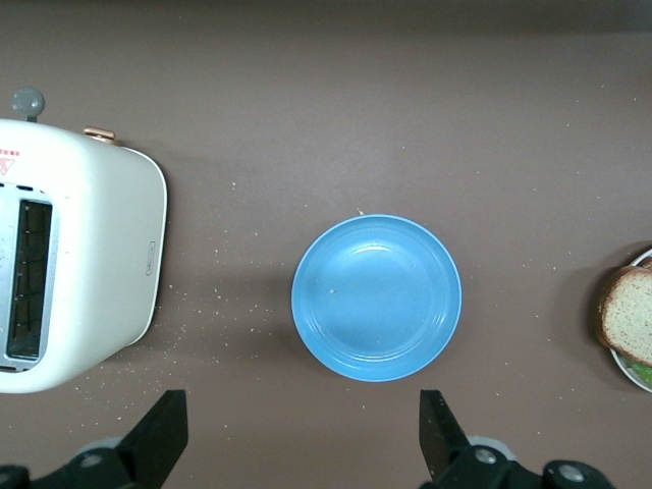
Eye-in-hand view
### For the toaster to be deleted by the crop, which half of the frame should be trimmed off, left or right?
left

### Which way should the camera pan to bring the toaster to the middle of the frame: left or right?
left

